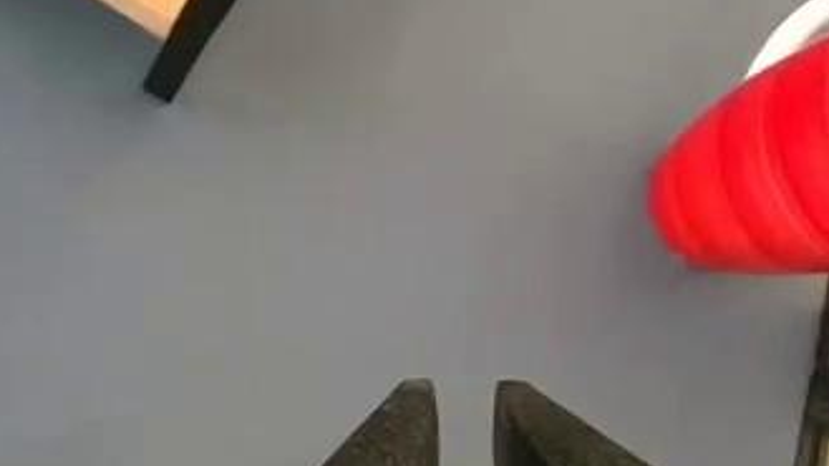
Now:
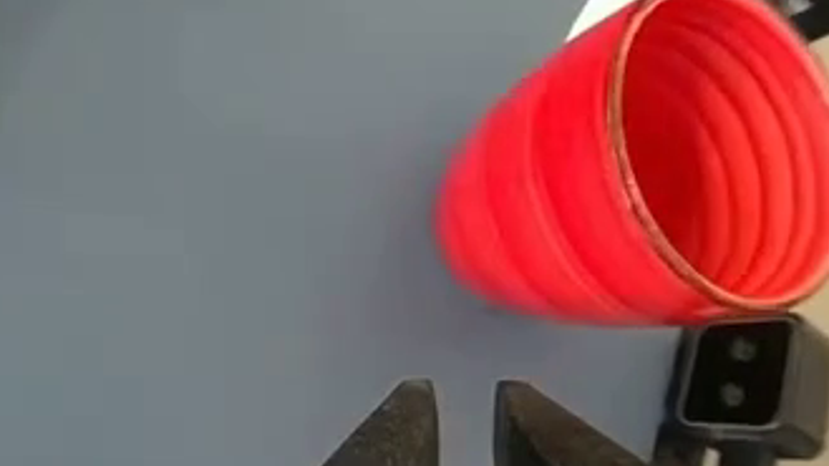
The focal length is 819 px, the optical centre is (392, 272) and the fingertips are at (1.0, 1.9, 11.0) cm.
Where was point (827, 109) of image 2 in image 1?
out of view
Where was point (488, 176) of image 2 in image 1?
[720, 153]
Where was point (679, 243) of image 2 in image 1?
out of view
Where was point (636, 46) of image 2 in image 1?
out of view
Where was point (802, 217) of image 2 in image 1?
out of view
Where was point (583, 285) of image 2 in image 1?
[800, 231]
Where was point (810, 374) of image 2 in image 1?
out of view
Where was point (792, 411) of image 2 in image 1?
out of view
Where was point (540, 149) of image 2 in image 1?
[774, 129]
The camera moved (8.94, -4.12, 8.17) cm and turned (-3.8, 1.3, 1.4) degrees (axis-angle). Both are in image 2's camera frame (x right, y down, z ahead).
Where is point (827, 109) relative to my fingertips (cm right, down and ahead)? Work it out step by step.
In image 1: out of view, so can't triangulate
Estimated depth ≈ 22.1 cm
Right of the camera ≈ 11.9 cm
Down from the camera ≈ -4.4 cm
From the fingertips = (right, down, depth) − fingertips = (11.9, -4.4, 22.1) − (1.0, 1.9, 11.0) = (10.9, -6.3, 11.1) cm
Between the fingers? no
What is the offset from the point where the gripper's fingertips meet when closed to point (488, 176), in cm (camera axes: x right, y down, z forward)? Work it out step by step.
In image 1: (720, 153)
Lens distortion: small
Corrected for the turn = (720, 153) rotated by (3.8, -1.3, -1.4) degrees = (699, 90)
Disparity in x = 699 − 488 = 211 px
Pixels from centre = 699 − 392 = 307 px
Depth = (focal length × move right − pixels from centre × move ahead) ÷ disparity = (819 × 8.94 − 307 × 8.17) ÷ 211 = (7321.86 − 2508.19) ÷ 211 = 4813.67 ÷ 211 = 22.8 cm
Right of the camera = (x − centre x) × depth ÷ focal length = (488 − 392) × 22.8 ÷ 819 = 2.7 cm
Down from the camera = (y − centre y) × depth ÷ focal length = (176 − 272) × 22.8 ÷ 819 = -2.7 cm
From the fingertips = (right, down, depth) − fingertips = (2.7, -2.7, 22.8) − (1.0, 1.9, 11.0) = (1.7, -4.6, 11.8) cm
Between the fingers? no
